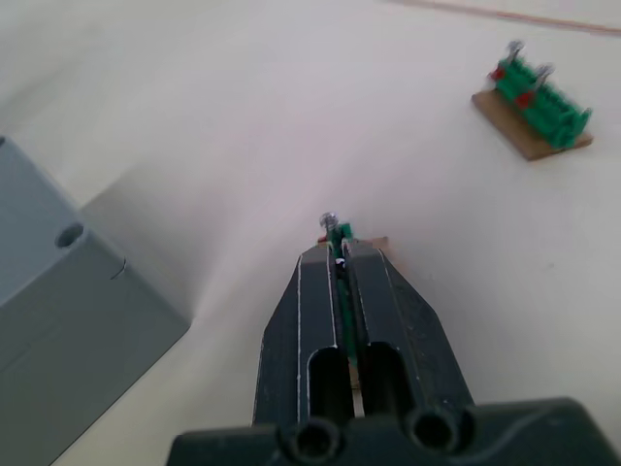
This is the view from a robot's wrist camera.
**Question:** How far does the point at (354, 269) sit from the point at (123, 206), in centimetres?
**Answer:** 12.5 centimetres.

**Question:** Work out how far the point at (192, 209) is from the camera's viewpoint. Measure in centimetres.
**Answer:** 15.7 centimetres.

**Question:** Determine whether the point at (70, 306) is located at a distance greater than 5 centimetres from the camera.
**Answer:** Yes.

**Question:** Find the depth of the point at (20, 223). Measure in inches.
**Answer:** 4.0 inches.

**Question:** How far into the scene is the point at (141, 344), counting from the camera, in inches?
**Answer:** 4.8 inches.

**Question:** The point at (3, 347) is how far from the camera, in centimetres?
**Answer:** 8.8 centimetres.

